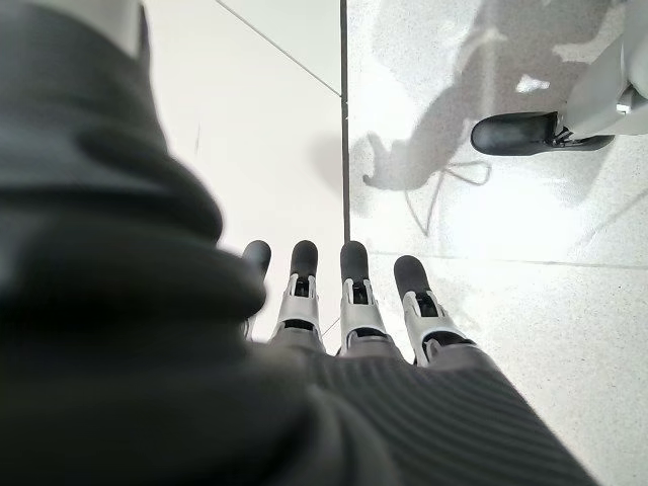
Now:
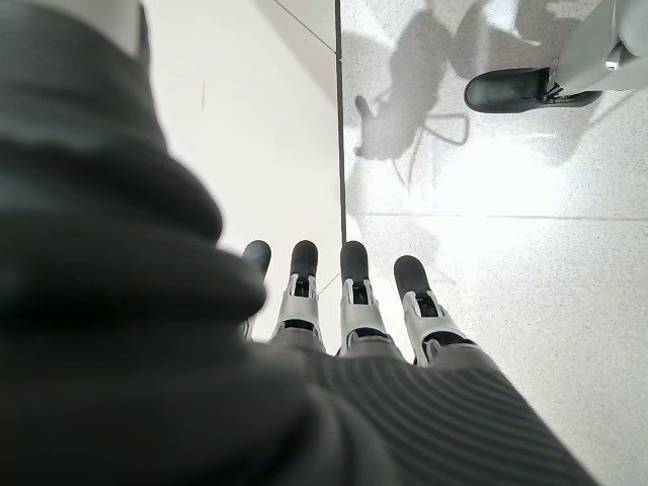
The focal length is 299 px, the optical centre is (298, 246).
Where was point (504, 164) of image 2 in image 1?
[515, 207]
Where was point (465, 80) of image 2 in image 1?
[471, 123]
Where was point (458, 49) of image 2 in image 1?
[463, 93]
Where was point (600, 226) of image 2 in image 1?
[621, 274]
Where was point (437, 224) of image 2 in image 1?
[446, 266]
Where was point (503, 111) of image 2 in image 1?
[511, 154]
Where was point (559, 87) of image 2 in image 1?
[568, 131]
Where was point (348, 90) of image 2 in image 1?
[354, 130]
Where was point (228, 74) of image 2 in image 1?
[225, 114]
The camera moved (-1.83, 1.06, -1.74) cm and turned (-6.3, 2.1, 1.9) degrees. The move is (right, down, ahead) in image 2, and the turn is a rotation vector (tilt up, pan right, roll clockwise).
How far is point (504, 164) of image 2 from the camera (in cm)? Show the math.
Match in image 1: (515, 207)
Lens distortion: small
Corrected for the turn = (515, 207) rotated by (6.3, -2.1, -1.9) degrees = (501, 167)
Shift in x = 501 - 504 = -3 px, too small to triangulate
Estimated depth ≈ 54.5 cm
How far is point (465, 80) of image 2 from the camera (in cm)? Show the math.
Match in image 1: (471, 123)
Lens distortion: small
Corrected for the turn = (471, 123) rotated by (6.3, -2.1, -1.9) degrees = (461, 80)
Shift in x = 461 - 465 = -4 px, too small to triangulate
Estimated depth ≈ 54.2 cm
